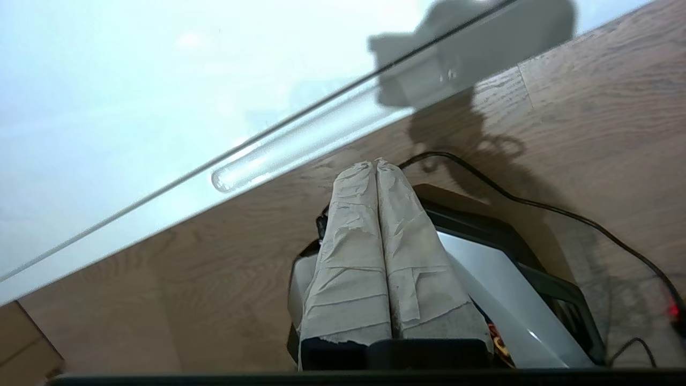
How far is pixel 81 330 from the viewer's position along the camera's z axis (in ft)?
5.059

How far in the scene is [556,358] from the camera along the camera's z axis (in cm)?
55.6

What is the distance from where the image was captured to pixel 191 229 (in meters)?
1.079

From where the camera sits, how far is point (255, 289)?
3.605 ft

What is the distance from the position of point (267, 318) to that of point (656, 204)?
105.5 centimetres

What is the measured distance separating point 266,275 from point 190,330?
486mm

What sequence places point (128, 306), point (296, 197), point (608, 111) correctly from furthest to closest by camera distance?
point (128, 306)
point (296, 197)
point (608, 111)

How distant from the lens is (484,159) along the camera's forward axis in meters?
0.739

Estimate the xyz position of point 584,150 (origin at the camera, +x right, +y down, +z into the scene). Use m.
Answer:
(0.474, -0.090, 0.677)

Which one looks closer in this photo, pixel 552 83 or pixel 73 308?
pixel 552 83

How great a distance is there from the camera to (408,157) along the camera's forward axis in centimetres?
78.5

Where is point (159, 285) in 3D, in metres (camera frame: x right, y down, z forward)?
(-0.667, 0.322, 1.241)

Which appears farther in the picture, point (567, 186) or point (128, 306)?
point (128, 306)

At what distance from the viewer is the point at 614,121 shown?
643 millimetres

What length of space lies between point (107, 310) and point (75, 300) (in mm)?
179

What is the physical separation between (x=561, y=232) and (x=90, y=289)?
166.8 centimetres

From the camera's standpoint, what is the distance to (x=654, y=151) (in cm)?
64.3

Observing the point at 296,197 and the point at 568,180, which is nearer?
the point at 568,180

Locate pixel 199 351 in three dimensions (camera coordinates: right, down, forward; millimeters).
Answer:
(-559, 600, 1325)

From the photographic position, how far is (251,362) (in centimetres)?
124.5

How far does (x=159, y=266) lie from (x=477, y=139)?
3.612ft

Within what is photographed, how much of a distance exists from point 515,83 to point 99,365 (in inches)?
80.12

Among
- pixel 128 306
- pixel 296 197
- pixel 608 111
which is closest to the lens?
pixel 608 111
